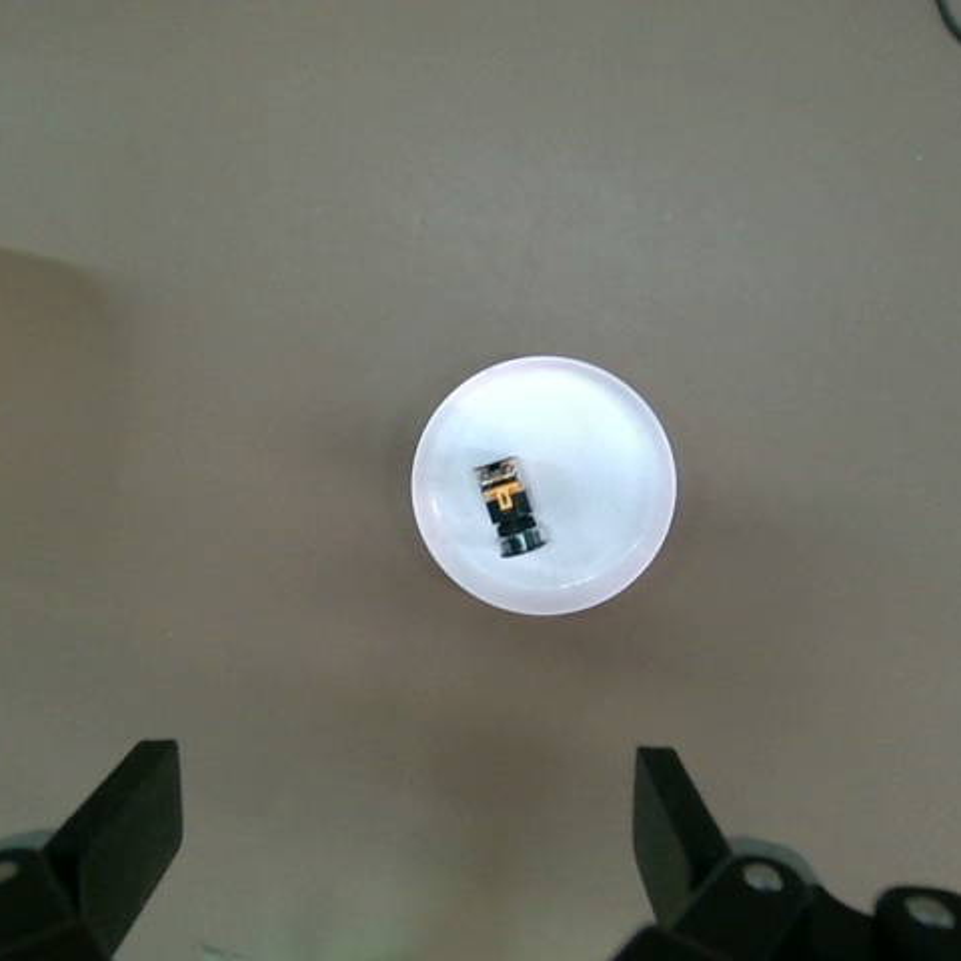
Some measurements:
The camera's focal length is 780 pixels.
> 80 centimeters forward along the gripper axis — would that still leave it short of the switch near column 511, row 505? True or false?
False.
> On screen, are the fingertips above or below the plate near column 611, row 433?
Below.
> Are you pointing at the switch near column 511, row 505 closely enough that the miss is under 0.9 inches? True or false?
False.
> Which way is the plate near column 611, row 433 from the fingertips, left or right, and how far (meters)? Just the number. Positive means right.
0.117
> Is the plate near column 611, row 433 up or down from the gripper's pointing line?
up
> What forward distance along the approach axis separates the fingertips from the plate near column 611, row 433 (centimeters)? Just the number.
38.9
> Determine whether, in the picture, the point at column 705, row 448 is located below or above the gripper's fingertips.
Above.
